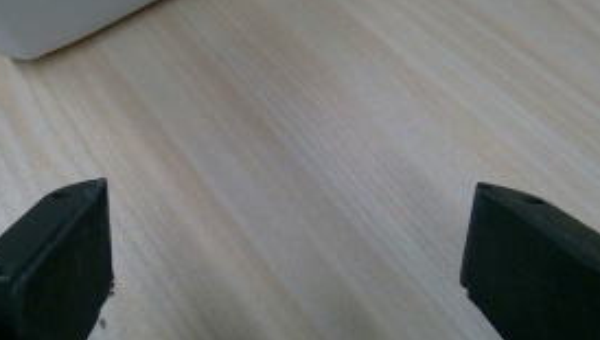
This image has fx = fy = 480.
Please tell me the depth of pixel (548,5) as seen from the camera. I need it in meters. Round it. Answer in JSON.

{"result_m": 0.19}

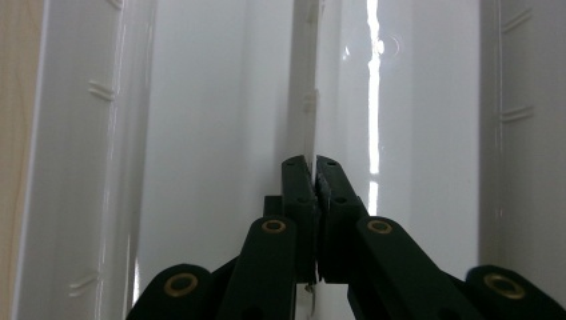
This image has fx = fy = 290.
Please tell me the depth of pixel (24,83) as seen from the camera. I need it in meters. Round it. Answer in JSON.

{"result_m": 0.23}

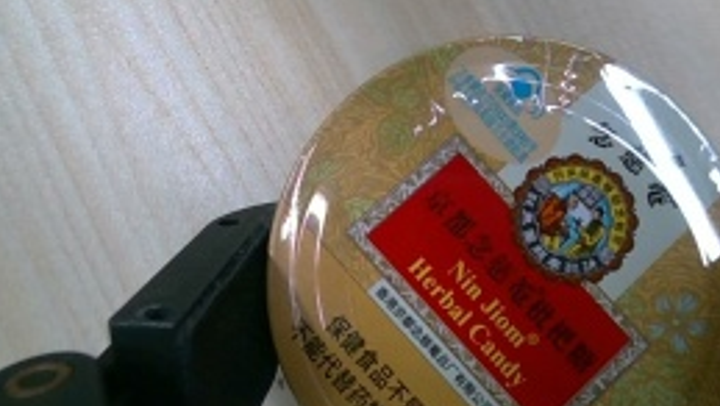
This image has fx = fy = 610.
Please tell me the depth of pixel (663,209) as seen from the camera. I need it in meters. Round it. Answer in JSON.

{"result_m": 0.07}

